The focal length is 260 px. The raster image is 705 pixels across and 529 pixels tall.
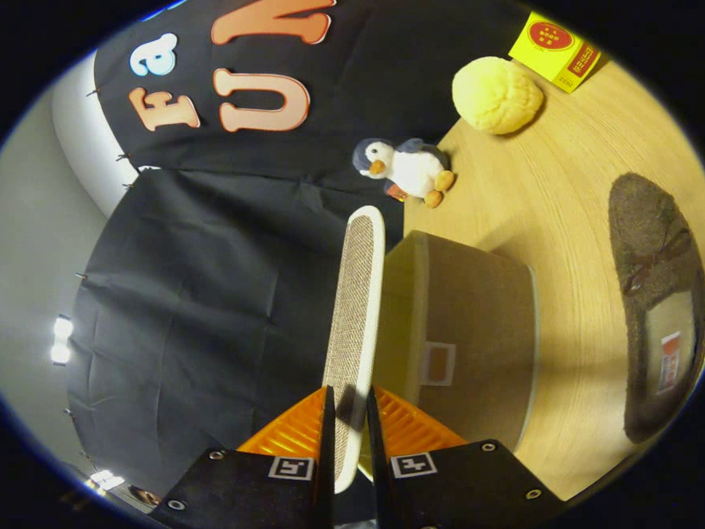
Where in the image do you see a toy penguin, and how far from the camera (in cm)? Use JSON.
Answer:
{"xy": [406, 169], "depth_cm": 53.1}

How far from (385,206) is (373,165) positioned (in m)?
0.54

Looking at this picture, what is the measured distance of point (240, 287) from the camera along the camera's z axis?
87.1cm

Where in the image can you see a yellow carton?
[558, 52]

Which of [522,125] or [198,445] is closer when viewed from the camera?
[522,125]

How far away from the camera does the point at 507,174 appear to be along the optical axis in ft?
1.17

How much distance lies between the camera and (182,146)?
85.8 cm

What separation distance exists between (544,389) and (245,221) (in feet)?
3.52

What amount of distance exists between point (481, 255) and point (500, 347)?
0.358ft

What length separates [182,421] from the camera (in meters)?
0.63

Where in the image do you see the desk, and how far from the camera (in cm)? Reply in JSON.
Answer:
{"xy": [547, 191], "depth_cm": 26.7}

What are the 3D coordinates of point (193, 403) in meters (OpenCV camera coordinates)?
(-0.560, 0.550, 0.668)

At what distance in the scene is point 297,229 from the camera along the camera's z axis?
100.6cm

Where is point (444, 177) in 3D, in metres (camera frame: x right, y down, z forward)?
(0.198, -0.218, 0.512)

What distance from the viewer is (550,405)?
0.18 metres

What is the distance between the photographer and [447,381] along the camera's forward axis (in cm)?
18.3

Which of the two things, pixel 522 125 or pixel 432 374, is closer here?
pixel 432 374

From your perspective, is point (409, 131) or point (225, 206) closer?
point (409, 131)

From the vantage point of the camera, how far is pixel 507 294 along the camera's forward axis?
24.2cm

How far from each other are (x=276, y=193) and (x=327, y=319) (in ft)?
2.00
